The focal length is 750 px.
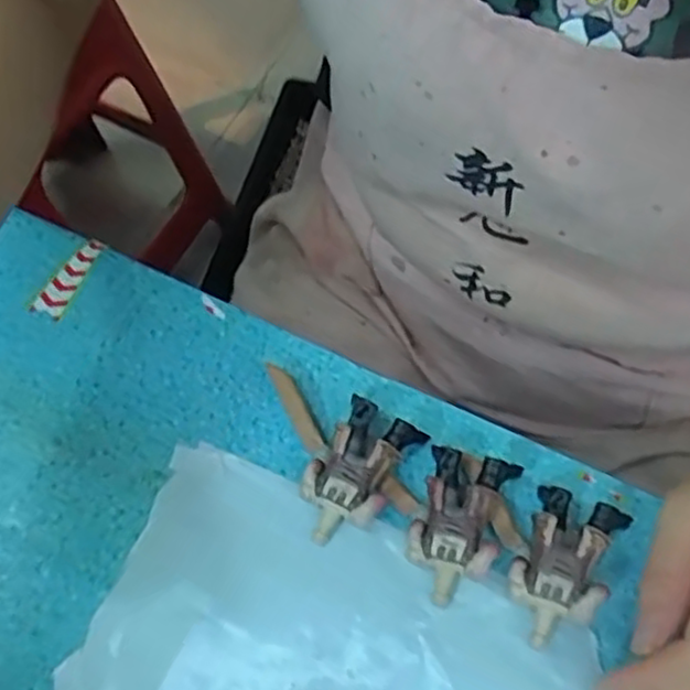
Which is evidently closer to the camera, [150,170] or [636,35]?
[636,35]

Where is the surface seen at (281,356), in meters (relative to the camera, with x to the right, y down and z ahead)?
(-0.029, 0.005, 0.353)

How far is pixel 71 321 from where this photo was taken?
36.5cm

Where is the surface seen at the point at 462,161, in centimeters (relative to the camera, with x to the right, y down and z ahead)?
(4.4, -6.8, 28.1)

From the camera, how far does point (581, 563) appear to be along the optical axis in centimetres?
28.0

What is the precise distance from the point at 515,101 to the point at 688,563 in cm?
17.0

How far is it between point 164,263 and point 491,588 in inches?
35.49

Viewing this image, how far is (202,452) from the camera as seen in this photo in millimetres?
333

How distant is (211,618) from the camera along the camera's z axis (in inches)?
11.77

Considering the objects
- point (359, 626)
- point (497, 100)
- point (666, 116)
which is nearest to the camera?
point (666, 116)

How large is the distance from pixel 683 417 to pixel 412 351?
0.171m

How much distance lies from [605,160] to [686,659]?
163 millimetres

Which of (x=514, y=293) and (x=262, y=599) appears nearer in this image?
(x=262, y=599)

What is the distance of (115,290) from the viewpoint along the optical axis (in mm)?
371

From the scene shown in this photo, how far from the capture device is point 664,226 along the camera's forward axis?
0.840 ft

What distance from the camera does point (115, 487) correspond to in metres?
0.328

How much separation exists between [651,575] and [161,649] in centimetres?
18.8

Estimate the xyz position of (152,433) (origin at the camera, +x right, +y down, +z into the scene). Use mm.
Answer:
(-85, 40, 339)

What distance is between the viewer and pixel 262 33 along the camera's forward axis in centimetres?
153.2

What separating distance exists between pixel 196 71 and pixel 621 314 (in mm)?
1297

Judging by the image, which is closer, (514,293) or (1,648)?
(1,648)

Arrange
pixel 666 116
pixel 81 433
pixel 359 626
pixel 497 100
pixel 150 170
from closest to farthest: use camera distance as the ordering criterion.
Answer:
pixel 666 116
pixel 497 100
pixel 359 626
pixel 81 433
pixel 150 170

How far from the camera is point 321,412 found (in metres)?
0.336
